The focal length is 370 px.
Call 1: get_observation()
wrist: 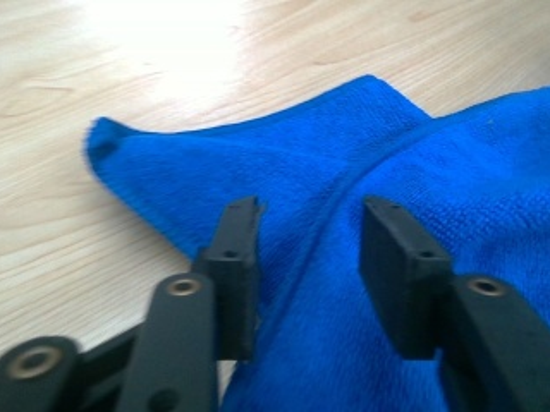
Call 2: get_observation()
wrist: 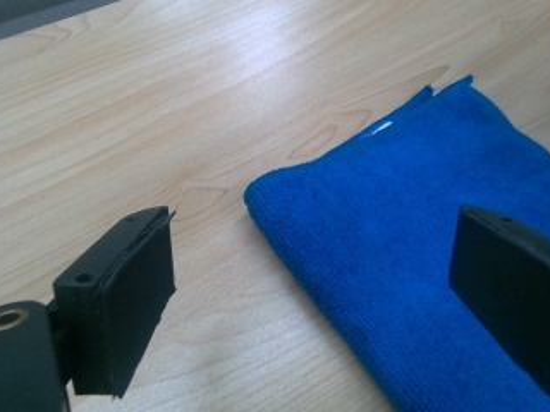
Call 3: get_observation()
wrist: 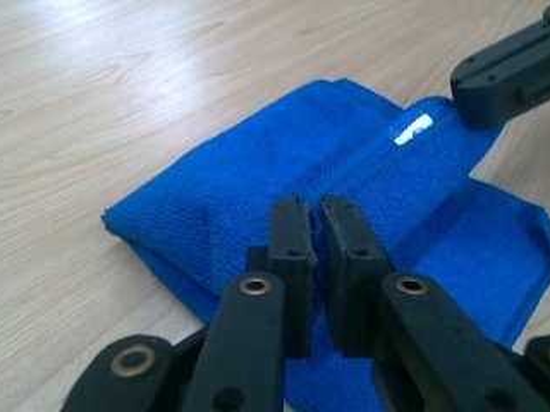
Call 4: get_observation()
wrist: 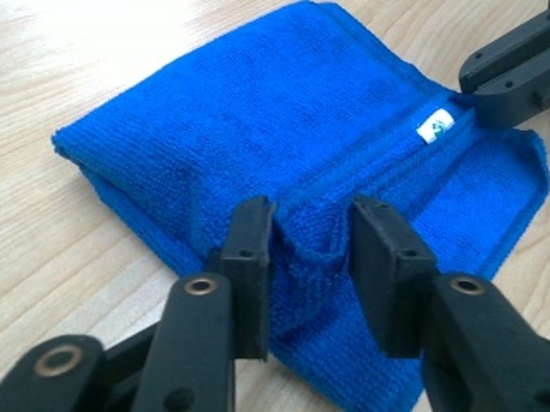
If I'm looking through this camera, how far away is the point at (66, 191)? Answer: About 148 mm
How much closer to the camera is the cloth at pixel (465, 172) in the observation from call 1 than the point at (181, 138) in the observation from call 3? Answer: 76 mm
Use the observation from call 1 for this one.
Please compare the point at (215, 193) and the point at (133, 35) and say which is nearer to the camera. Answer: The point at (215, 193)
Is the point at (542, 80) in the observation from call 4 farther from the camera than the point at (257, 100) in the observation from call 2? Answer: Nope
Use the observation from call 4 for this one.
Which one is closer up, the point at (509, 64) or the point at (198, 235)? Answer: The point at (198, 235)
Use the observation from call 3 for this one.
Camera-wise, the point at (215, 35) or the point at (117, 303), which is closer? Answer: The point at (117, 303)
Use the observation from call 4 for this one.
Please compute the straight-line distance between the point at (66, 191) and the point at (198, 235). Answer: About 73 mm
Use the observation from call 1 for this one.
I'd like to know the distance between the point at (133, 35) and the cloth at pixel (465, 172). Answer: About 179 mm
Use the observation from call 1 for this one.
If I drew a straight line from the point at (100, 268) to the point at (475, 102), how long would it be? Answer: About 209 mm
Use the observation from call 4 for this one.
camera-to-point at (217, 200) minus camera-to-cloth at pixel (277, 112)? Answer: About -43 mm
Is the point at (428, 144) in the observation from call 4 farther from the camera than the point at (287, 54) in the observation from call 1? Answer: Nope
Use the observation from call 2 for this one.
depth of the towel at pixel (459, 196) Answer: About 187 mm
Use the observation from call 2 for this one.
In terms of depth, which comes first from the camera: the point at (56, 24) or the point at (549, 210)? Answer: The point at (549, 210)
